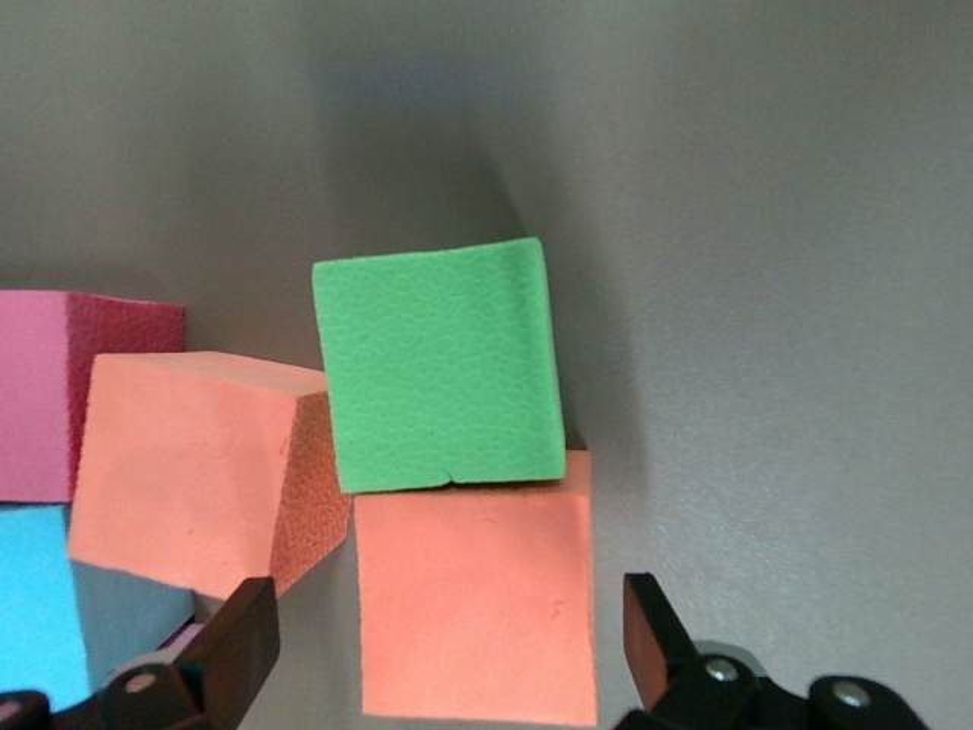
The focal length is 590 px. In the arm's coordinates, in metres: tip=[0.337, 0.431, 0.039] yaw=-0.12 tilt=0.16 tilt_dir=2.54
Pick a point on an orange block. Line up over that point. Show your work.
Orange block: pixel (207, 479)
Going straight down, the gripper lands at: (450, 581)
Gap right in the picture: about -0.060 m
Gap up in the picture: about 0.032 m
Picture right, in the arm's axes = (cos(yaw), sin(yaw)) = (cos(-0.12), sin(-0.12)) = (0.993, -0.120)
Picture up, in the arm's axes = (-sin(yaw), cos(yaw)) = (0.120, 0.993)
Move = gap right * picture right + gap up * picture up = -0.060 * (0.993, -0.120) + 0.032 * (0.120, 0.993) = (-0.056, 0.039) m
New position = tip + move = (0.337, 0.431) + (-0.056, 0.039) = (0.281, 0.470) m
Length of the move = sqrt((-0.056)^2 + 0.039^2) = 0.068 m
Lined up to begin with (within 0.02 m)? 0.068 >= 0.02, so no
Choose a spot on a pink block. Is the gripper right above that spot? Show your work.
Pink block: pixel (475, 577)
Going straight down, the gripper lands at: (450, 581)
Gap right in the picture: about 0.009 m
Gap up in the picture: about 0.008 m
Picture right, in the arm's axes = (cos(yaw), sin(yaw)) = (cos(-0.12), sin(-0.12)) = (0.993, -0.120)
Picture up, in the arm's axes = (-sin(yaw), cos(yaw)) = (0.120, 0.993)
Move = gap right * picture right + gap up * picture up = 0.009 * (0.993, -0.120) + 0.008 * (0.120, 0.993) = (0.010, 0.007) m
New position = tip + move = (0.337, 0.431) + (0.010, 0.007) = (0.347, 0.438) m
Length of the move = sqrt(0.010^2 + 0.007^2) = 0.012 m
Lined up (within 0.02 m)? 0.012 < 0.02, so yes
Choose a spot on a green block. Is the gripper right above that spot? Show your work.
Green block: pixel (437, 341)
Going straight down, the gripper lands at: (450, 581)
Gap right in the picture: about 0.002 m
Gap up in the picture: about 0.067 m
Picture right, in the arm's axes = (cos(yaw), sin(yaw)) = (cos(-0.12), sin(-0.12)) = (0.993, -0.120)
Picture up, in the arm's axes = (-sin(yaw), cos(yaw)) = (0.120, 0.993)
Move = gap right * picture right + gap up * picture up = 0.002 * (0.993, -0.120) + 0.067 * (0.120, 0.993) = (0.010, 0.066) m
New position = tip + move = (0.337, 0.431) + (0.010, 0.066) = (0.347, 0.497) m
Length of the move = sqrt(0.010^2 + 0.066^2) = 0.067 m
Lined up (within 0.02 m)? 0.067 >= 0.02, so no
